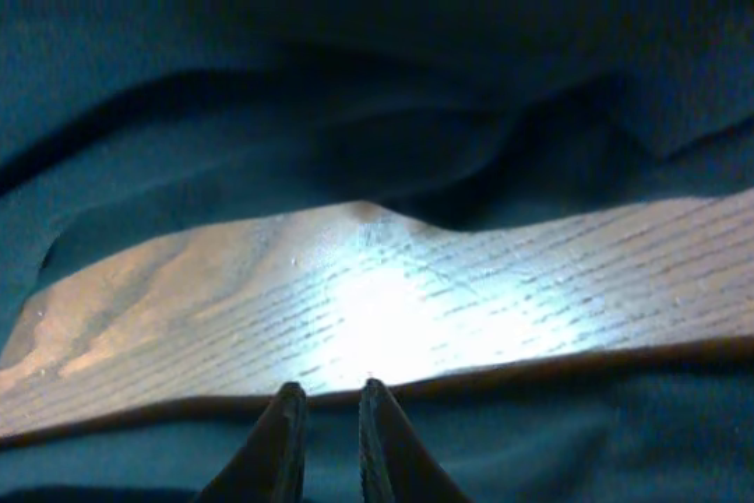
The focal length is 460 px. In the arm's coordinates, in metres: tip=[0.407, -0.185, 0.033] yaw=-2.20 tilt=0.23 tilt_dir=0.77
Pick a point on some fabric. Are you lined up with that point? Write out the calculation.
Fabric: pixel (105, 126)
Where the gripper would land: (367, 309)
Error right in the image ≈ -0.076 m
Error up in the image ≈ 0.052 m
Image right, in the arm's axes = (cos(yaw), sin(yaw)) = (cos(-2.20), sin(-2.20)) = (-0.589, -0.808)
Image up, in the arm's axes = (-sin(yaw), cos(yaw)) = (0.808, -0.589)
Move = error right × image right + error up × image up = -0.076 × (-0.589, -0.808) + 0.052 × (0.808, -0.589) = (0.087, 0.031) m
New position = tip + move = (0.407, -0.185) + (0.087, 0.031) = (0.494, -0.154) m
Length of the move = √(0.087² + 0.031²) = 0.092 m
Lined up (within 0.02 m)? 0.092 ≥ 0.02, so no
